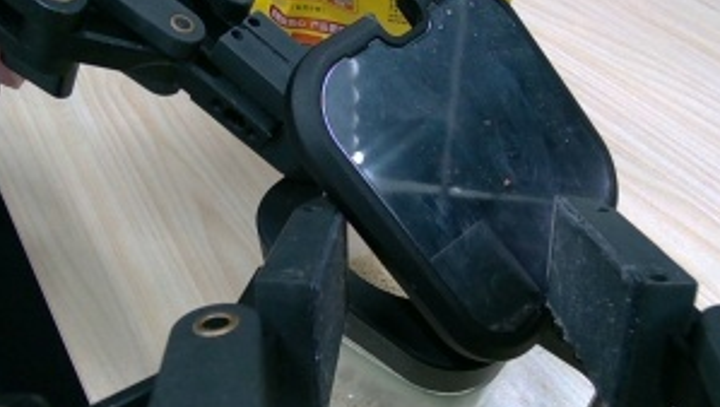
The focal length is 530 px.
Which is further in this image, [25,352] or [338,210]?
[25,352]

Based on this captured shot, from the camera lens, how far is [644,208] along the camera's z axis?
253mm

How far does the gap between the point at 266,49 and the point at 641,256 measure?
94 mm

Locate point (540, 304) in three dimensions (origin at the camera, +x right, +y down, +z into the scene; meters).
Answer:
(0.038, 0.021, 0.108)

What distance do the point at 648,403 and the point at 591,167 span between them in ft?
0.236

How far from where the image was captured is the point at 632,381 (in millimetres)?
69

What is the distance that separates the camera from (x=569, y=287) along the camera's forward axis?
0.088m

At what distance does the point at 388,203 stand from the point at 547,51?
287 mm

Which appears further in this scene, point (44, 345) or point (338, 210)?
point (44, 345)

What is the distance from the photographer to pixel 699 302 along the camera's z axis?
0.219 meters

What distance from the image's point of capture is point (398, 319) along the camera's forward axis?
0.123 m

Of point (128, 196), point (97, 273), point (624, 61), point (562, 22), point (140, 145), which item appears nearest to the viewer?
point (97, 273)

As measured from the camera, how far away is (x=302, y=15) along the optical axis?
0.260 metres

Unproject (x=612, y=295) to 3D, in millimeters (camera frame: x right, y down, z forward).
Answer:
(36, 13, 71)

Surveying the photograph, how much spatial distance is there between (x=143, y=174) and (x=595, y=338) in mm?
227

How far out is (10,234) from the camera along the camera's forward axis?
12.41 inches

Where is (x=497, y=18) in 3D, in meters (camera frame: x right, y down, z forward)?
(0.038, -0.052, 0.143)

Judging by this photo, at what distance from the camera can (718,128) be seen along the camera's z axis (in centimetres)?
29.8

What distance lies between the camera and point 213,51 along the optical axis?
0.122 metres

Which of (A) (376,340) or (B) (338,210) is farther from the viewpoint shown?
(A) (376,340)

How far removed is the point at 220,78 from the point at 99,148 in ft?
0.551

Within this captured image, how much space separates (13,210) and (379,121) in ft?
0.638

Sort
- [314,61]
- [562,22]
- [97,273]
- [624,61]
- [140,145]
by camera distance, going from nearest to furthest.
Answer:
1. [314,61]
2. [97,273]
3. [140,145]
4. [624,61]
5. [562,22]
